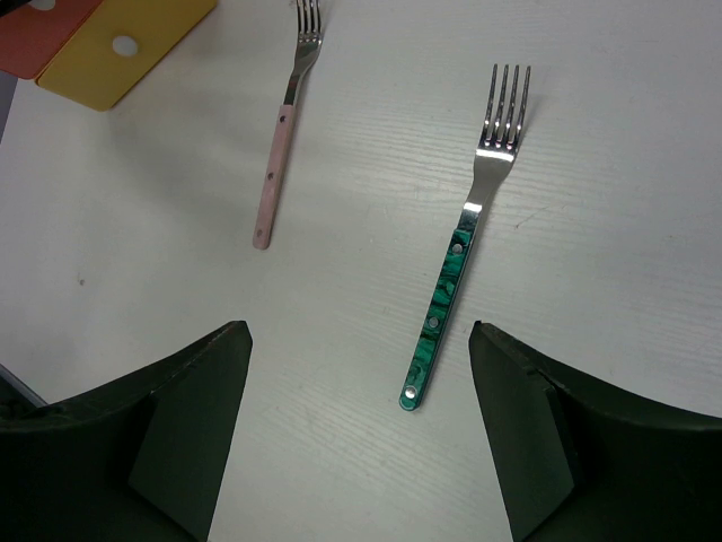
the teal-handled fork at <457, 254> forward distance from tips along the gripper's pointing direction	9.9 centimeters.
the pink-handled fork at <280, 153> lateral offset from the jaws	Left 6.2 centimeters.
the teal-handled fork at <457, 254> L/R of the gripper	Right.
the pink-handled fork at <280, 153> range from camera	34.8 centimeters.
